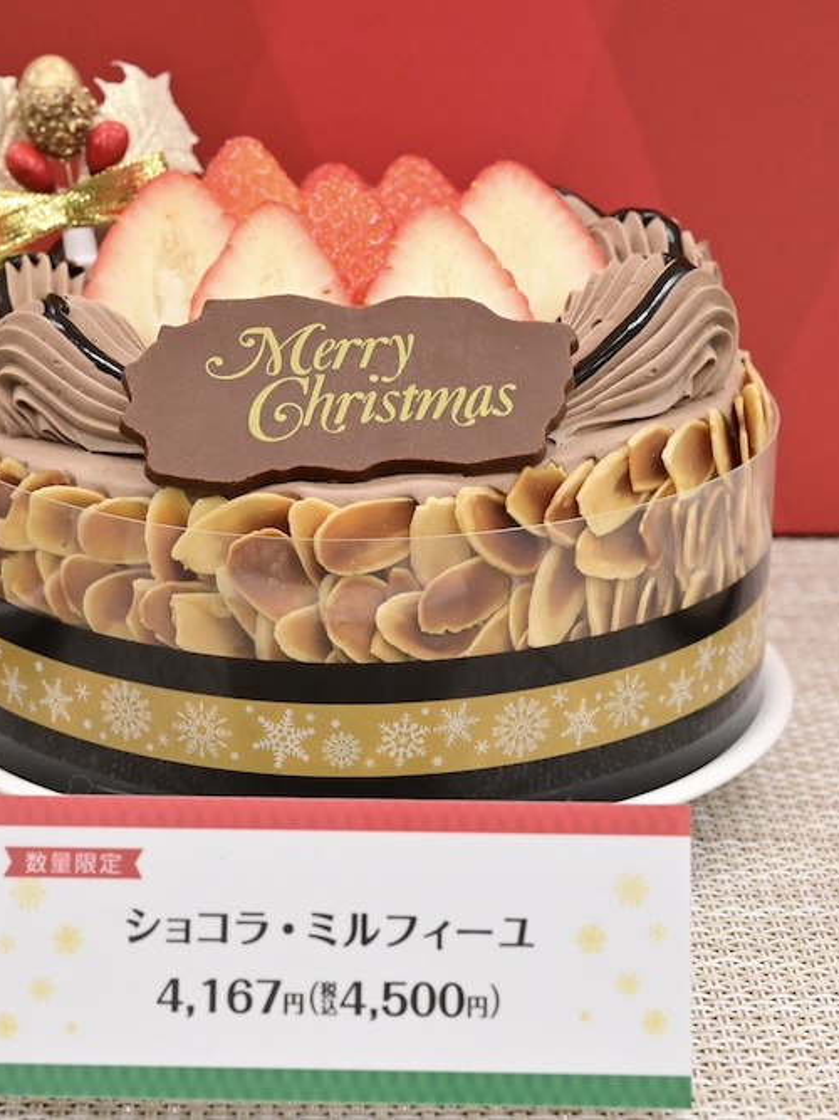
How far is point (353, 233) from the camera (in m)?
0.466
